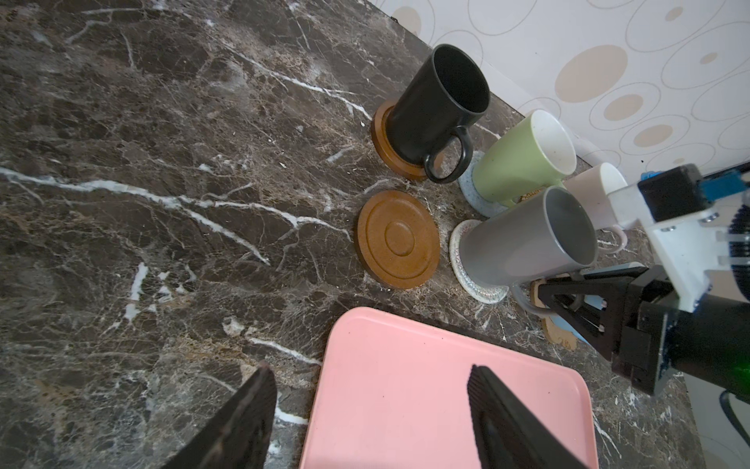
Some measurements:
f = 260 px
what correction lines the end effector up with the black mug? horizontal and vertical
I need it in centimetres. 7.2 right, then 8.0 up
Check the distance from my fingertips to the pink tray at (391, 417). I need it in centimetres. 18.7
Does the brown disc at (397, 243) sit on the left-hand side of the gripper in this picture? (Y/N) N.
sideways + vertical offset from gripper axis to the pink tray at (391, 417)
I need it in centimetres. 1.9 right, then 16.6 down
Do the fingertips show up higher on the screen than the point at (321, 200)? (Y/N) N.
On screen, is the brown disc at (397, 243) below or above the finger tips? Above.
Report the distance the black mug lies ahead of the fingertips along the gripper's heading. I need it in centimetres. 22.5
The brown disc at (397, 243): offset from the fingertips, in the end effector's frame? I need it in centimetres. 2.9 right, then 5.5 down, then 19.9 forward
